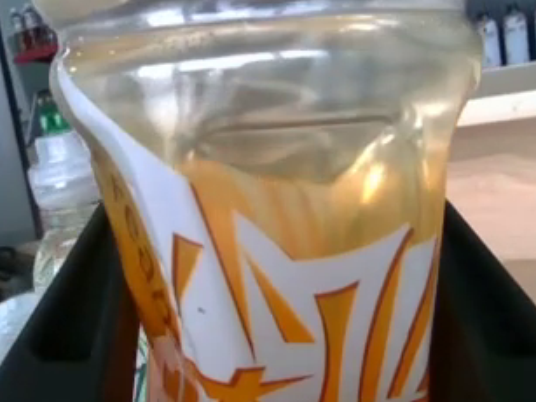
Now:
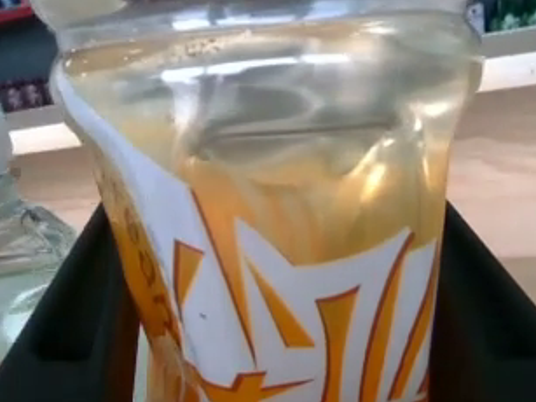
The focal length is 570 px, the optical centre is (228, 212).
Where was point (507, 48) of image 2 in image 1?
[504, 87]
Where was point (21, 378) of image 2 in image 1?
on the gripper
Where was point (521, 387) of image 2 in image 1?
on the gripper
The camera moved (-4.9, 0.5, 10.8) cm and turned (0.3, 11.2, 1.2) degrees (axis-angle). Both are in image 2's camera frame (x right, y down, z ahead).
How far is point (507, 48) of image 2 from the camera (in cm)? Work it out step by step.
In image 1: (504, 87)
Lens distortion: small
Without the rotation = (504, 87) rotated by (-0.3, -11.2, -1.2) degrees = (374, 94)
Shift in x = 374 − 507 = -133 px
Pixels from centre = 374 − 228 = 146 px
Depth = (focal length × move right − pixels from centre × move ahead) ÷ shift = (570 × (-4.9) − 146 × 10.8) ÷ (-133) = (-2793 − 1576.8) ÷ (-133) = -4369.8 ÷ (-133) = 32.9 cm
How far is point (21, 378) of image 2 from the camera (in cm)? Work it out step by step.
In image 1: it moves with the camera, so can't triangulate
Estimated depth ≈ 7.7 cm
